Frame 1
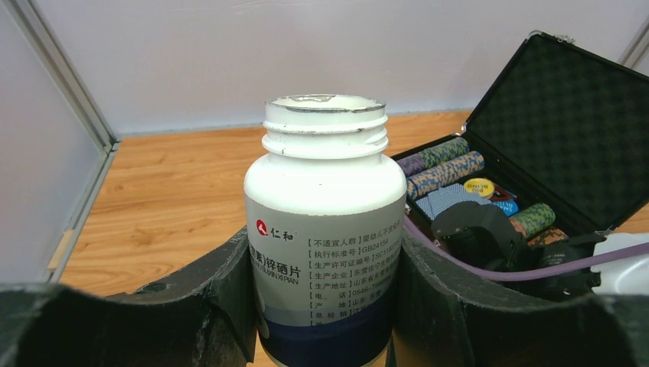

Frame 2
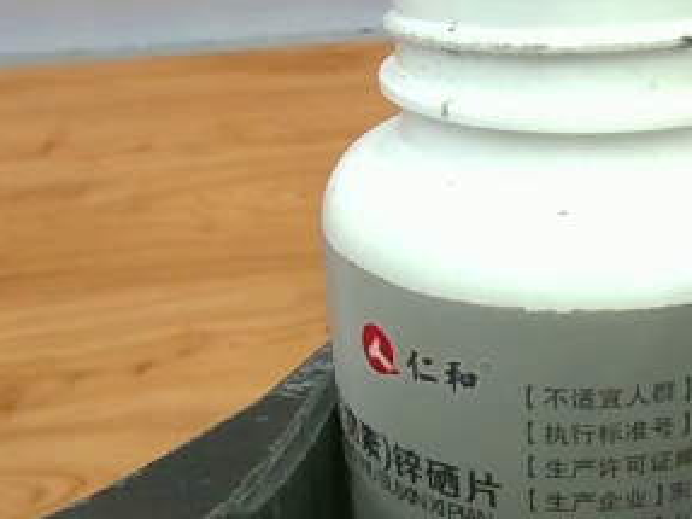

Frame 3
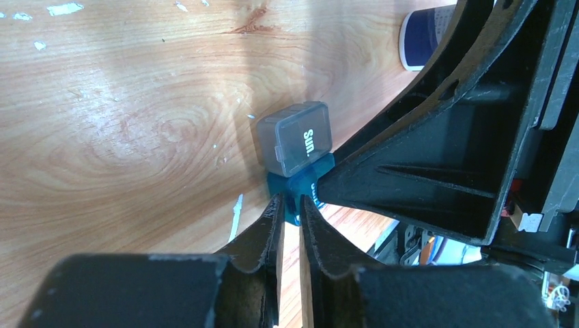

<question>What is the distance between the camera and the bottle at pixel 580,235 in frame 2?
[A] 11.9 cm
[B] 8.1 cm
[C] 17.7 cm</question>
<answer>B</answer>
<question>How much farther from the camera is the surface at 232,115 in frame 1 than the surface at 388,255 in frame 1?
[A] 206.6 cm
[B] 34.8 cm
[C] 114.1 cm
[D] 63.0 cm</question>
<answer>D</answer>
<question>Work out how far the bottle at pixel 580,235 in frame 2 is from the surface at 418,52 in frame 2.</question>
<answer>2.0 cm</answer>
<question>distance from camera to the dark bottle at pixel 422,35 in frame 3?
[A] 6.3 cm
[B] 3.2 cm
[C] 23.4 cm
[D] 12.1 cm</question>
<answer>C</answer>
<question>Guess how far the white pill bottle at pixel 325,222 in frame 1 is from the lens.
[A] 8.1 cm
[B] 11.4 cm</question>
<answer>A</answer>
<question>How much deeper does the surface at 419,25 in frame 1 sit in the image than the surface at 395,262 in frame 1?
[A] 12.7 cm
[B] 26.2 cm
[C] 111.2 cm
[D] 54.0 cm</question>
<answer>D</answer>
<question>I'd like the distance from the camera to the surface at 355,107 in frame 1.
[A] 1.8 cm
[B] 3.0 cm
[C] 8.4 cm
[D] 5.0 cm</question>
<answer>C</answer>
